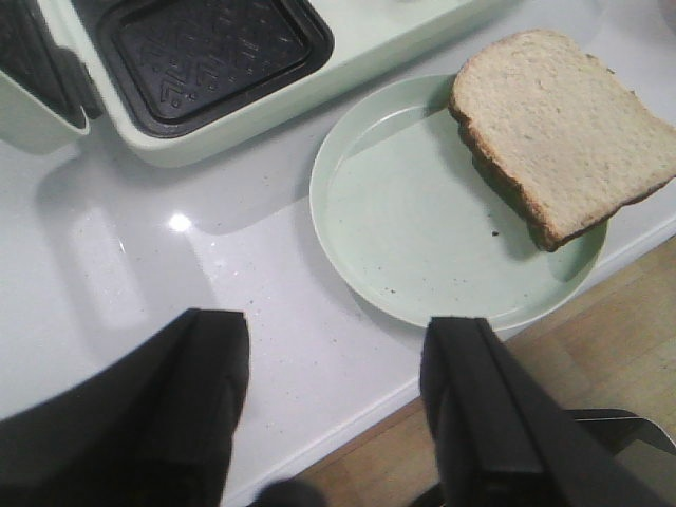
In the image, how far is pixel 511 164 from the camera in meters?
0.318

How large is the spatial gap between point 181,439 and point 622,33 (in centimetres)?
43.9

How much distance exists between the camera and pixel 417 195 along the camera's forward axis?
0.346m

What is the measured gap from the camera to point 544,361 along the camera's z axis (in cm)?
107.3

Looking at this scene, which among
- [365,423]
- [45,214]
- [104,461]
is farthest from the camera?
[45,214]

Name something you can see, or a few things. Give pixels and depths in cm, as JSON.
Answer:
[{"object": "plate", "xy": [423, 210], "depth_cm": 34.1}]

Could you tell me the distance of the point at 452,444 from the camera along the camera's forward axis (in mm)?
87

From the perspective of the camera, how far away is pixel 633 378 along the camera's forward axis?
1051 millimetres

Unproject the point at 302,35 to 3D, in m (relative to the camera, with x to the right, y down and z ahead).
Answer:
(-0.024, -0.126, 0.337)

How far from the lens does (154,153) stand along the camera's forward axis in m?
0.313

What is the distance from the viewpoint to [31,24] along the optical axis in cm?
28.6

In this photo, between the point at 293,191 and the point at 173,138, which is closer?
the point at 173,138

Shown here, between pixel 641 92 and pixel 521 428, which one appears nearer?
pixel 521 428

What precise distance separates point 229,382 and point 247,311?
0.234m

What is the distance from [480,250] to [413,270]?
4.5 centimetres

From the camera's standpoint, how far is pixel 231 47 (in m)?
0.342

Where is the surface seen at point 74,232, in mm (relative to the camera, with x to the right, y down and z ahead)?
(-179, 2, 354)

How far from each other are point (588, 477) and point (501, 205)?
0.939 ft
